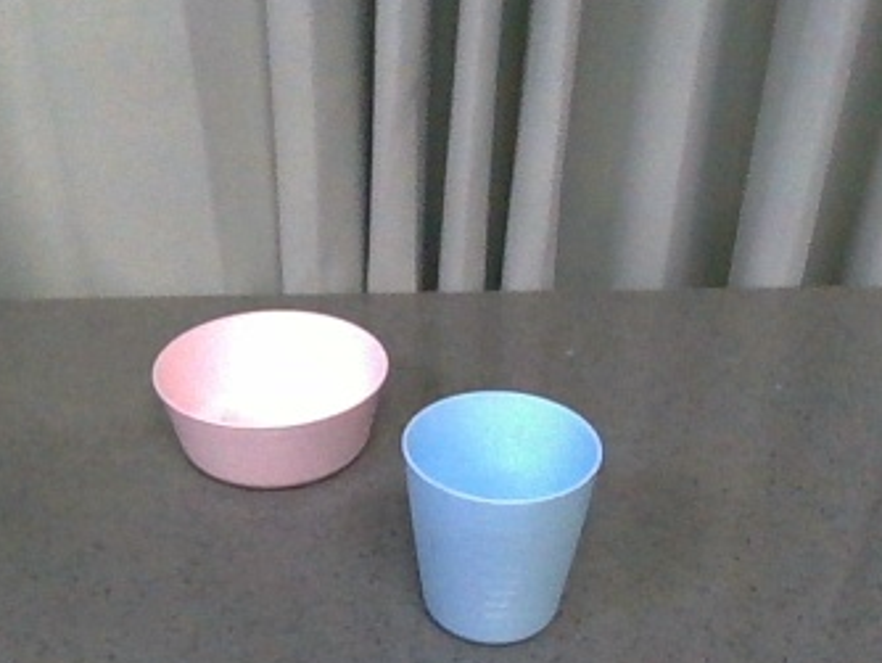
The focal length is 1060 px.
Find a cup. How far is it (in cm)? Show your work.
Location: (503, 460)
Opposite edges: (501, 392), (501, 643)
Apparent size = 643 − 392 = 251 px
Physical size ≈ 10.4 cm
Distance from the camera = focal length × physical size / apparent size = 1060 × 10.4 / 251 = 43.9 cm
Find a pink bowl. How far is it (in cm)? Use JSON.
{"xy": [268, 392], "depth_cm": 59.4}
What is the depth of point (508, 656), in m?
0.425
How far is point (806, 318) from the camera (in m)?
0.682
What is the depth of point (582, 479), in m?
0.414
